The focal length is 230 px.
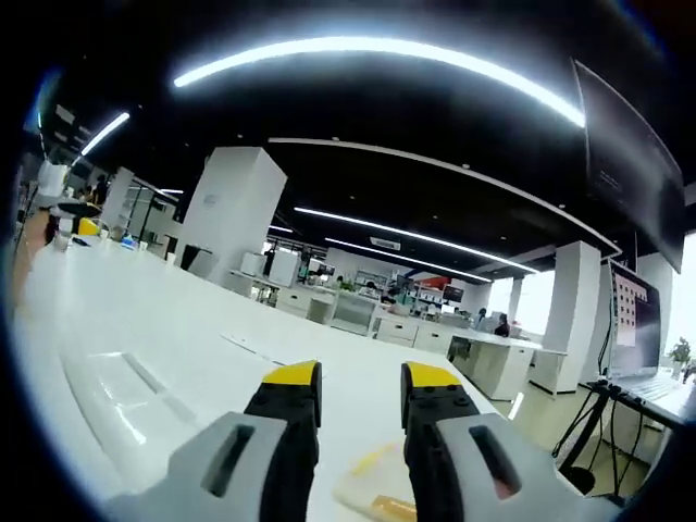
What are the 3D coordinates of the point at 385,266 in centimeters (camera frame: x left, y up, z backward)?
(-49.9, -3.5, -462.9)

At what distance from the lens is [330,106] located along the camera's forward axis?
2.067 metres

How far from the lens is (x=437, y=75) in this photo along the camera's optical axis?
54.10 inches

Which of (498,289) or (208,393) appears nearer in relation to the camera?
(208,393)

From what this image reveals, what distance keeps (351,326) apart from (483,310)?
3.324m

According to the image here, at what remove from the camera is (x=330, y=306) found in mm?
2480

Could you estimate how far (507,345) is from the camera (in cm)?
217.0

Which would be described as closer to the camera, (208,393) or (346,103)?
(208,393)

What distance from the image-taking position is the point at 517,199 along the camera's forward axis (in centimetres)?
262.9

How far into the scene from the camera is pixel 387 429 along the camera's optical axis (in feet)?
1.017

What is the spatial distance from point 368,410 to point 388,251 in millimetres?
4376

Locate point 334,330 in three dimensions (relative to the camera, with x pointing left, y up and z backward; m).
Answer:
(0.121, -0.298, -1.021)

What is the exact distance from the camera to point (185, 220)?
111.14 inches

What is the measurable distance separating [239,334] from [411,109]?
7.740 feet

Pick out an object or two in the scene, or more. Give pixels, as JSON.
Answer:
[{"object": "laptop", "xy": [641, 381]}]

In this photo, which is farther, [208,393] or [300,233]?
[300,233]

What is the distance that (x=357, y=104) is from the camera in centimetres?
199.2

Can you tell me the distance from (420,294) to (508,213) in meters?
2.273
